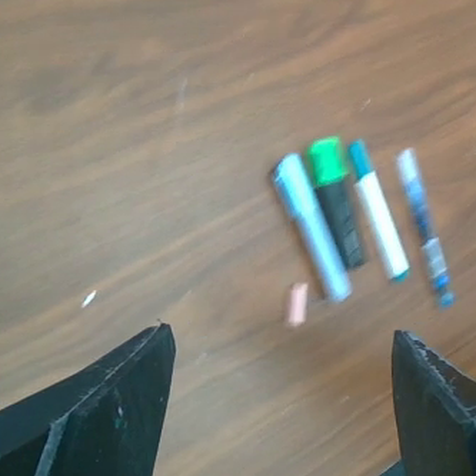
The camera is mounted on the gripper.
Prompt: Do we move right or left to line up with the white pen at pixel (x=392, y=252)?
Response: The white pen at pixel (x=392, y=252)? right.

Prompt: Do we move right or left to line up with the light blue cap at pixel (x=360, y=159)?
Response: The light blue cap at pixel (x=360, y=159)? right.

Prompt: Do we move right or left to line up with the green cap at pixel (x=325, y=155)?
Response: The green cap at pixel (x=325, y=155)? right.

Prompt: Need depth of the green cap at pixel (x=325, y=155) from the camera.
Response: Roughly 44 centimeters.

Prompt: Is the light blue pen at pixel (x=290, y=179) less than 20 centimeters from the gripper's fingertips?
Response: No

